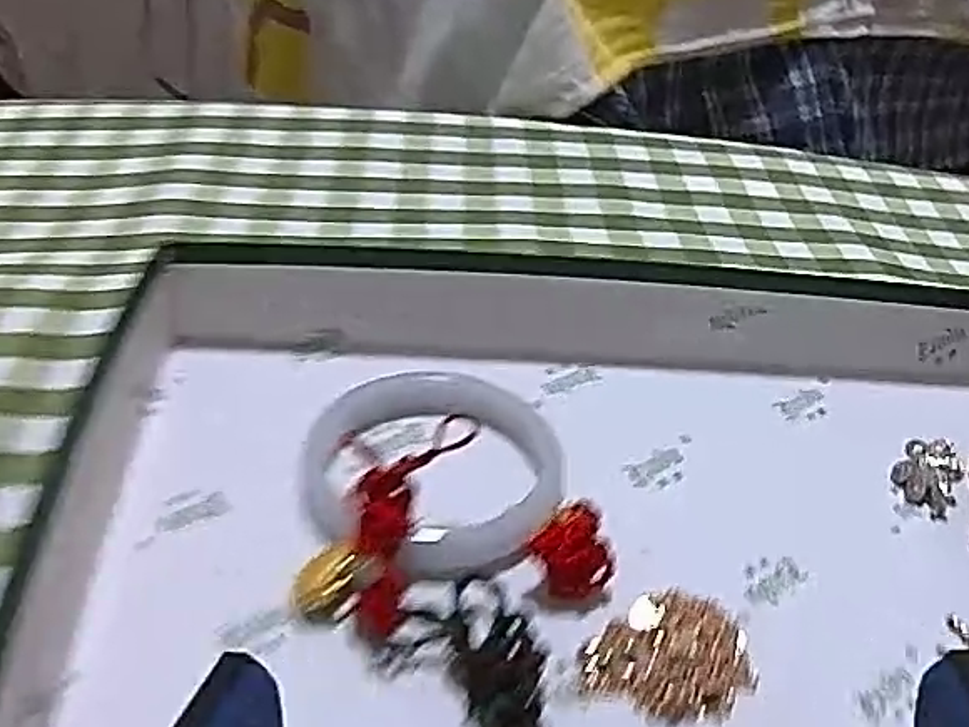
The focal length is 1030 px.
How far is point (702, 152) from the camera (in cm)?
49.1
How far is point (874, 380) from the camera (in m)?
0.332
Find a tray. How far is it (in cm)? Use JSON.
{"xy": [735, 423], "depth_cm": 30.6}
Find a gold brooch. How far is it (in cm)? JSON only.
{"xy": [670, 657], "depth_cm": 23.7}
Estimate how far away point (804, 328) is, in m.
0.321
